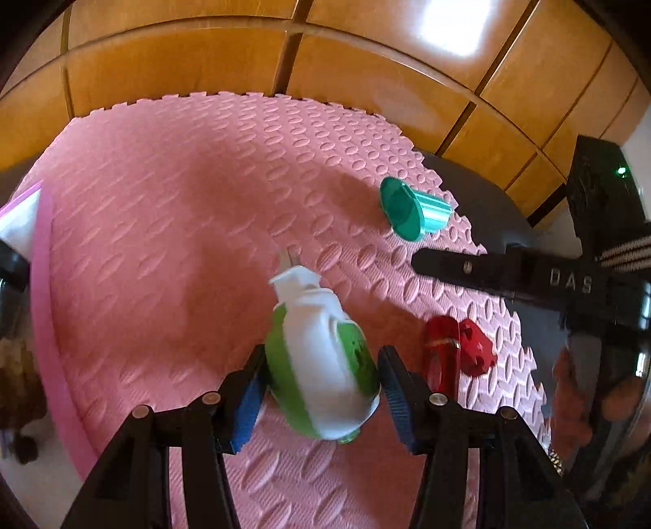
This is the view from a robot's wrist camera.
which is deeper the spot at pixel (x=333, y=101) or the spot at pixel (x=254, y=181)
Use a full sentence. Of the pair the spot at pixel (x=333, y=101) and the spot at pixel (x=254, y=181), the one farther out is the spot at pixel (x=333, y=101).
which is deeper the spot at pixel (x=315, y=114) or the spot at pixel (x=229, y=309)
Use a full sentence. Of the pair the spot at pixel (x=315, y=114) and the spot at pixel (x=229, y=309), the one farther out is the spot at pixel (x=315, y=114).
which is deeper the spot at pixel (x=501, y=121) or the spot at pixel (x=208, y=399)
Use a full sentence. Of the pair the spot at pixel (x=501, y=121) and the spot at pixel (x=208, y=399), the one farther out is the spot at pixel (x=501, y=121).
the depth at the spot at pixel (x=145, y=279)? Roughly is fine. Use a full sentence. Judging by eye, the spot at pixel (x=145, y=279) is 13 centimetres from the camera.
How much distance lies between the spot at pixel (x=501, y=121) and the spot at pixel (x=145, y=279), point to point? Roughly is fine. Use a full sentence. The Euclidean distance from the spot at pixel (x=501, y=121) to the spot at pixel (x=145, y=279) measures 72 centimetres.
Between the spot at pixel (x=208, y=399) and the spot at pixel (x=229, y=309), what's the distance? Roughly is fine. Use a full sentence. The 3D distance between the spot at pixel (x=208, y=399) and the spot at pixel (x=229, y=309) comes to 7 centimetres.
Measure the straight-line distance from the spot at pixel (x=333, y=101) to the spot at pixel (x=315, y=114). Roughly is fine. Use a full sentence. The distance separating the spot at pixel (x=333, y=101) and the spot at pixel (x=315, y=114) is roughly 9 centimetres.
